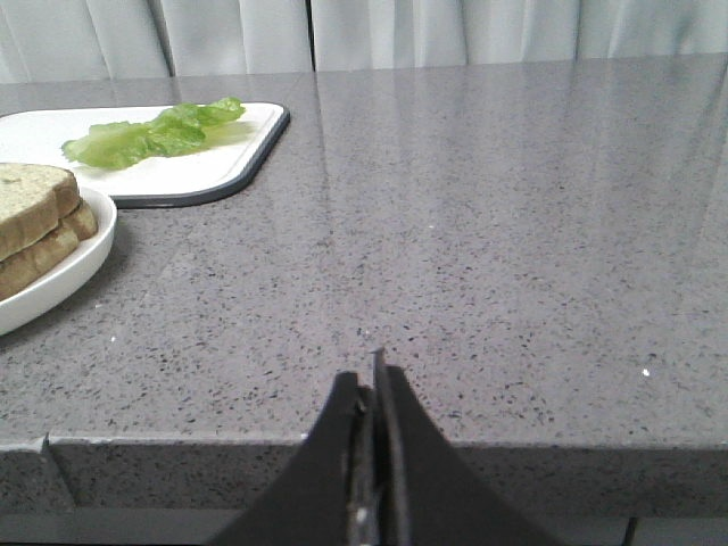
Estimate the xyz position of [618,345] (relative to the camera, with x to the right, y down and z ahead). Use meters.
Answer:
(0.107, 0.035, 0.234)

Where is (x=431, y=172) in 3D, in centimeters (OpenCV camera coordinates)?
(5.2, -6.5, 41.4)

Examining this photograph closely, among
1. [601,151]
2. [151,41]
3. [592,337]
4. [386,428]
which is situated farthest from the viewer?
[151,41]

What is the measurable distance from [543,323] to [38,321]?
0.779 feet

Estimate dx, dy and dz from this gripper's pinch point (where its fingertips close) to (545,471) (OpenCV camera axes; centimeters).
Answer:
(6.1, 4.1, 7.9)

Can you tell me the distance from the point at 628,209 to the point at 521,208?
62 millimetres

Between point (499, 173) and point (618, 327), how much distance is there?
0.185 metres

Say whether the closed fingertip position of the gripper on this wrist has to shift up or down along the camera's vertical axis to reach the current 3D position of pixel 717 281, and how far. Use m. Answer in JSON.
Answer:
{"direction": "up", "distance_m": 0.022}

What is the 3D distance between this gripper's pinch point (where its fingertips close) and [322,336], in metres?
0.135

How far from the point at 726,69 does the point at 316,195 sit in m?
0.537

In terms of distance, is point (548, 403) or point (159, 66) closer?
point (548, 403)

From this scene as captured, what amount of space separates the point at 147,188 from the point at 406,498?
36.9cm

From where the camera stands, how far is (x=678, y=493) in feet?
0.642

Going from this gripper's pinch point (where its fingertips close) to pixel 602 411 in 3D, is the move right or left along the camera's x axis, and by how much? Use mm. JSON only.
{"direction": "right", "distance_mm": 84}

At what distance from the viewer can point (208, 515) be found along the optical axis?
0.704 feet

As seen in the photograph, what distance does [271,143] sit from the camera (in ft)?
1.573

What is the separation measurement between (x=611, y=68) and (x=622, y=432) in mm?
589

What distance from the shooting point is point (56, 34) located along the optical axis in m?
0.747

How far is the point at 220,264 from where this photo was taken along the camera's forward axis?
311mm

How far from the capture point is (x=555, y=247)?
307 mm

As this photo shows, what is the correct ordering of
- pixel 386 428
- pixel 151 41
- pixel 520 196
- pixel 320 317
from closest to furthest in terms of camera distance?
pixel 386 428
pixel 320 317
pixel 520 196
pixel 151 41

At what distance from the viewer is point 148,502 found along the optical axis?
213 mm

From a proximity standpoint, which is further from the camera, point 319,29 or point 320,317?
point 319,29

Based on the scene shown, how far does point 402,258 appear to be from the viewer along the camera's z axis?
305mm

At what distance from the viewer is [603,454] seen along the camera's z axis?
0.191 metres

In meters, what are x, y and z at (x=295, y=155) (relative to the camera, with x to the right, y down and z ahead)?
(-0.054, -0.087, 0.464)

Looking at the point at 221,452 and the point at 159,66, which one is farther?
the point at 159,66
